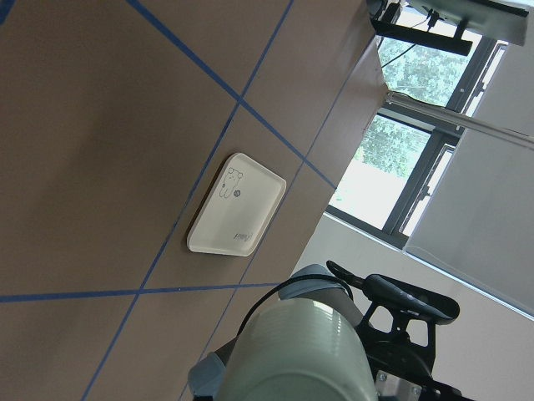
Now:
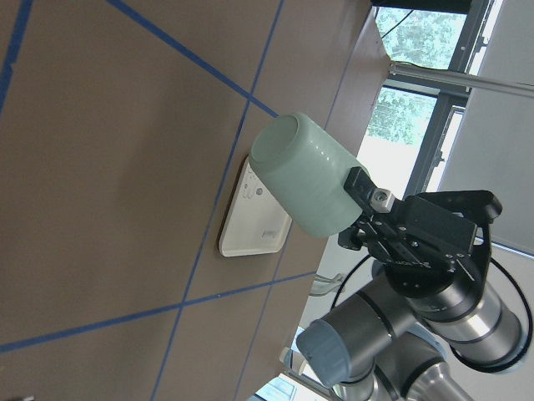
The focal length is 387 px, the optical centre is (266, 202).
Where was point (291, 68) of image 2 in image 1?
[286, 78]
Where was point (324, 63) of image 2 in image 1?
[320, 80]
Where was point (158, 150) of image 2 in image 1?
[137, 134]
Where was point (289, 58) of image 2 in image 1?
[285, 69]
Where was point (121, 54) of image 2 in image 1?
[113, 35]
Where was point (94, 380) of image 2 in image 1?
[37, 352]
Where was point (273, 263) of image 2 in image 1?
[241, 267]
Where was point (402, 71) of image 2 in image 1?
[397, 101]
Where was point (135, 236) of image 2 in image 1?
[101, 214]
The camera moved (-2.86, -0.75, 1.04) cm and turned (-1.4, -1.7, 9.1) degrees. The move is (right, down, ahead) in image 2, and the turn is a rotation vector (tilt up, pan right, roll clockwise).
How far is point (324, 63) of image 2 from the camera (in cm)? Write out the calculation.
Same point in image 1: (320, 80)
Lens distortion: small
Without the rotation = (320, 80) rotated by (1.4, 1.7, -9.1) degrees = (311, 61)
Shift in x = 311 − 324 = -13 px
Pixels from centre = 311 − 266 = 45 px
Depth = (focal length × move right − pixels from centre × move ahead) ÷ shift = (387 × (-2.86) − 45 × 1.04) ÷ (-13) = (-1106.82 − 46.8) ÷ (-13) = -1153.62 ÷ (-13) = 88.7 cm
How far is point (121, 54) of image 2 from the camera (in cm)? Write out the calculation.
Same point in image 1: (113, 35)
Lens distortion: small
Without the rotation = (113, 35) rotated by (1.4, 1.7, -9.1) degrees = (100, 51)
Shift in x = 100 − 121 = -21 px
Pixels from centre = 100 − 266 = -166 px
Depth = (focal length × move right − pixels from centre × move ahead) ÷ shift = (387 × (-2.86) − (-166) × 1.04) ÷ (-21) = (-1106.82 − (-172.64)) ÷ (-21) = -934.18 ÷ (-21) = 44.5 cm
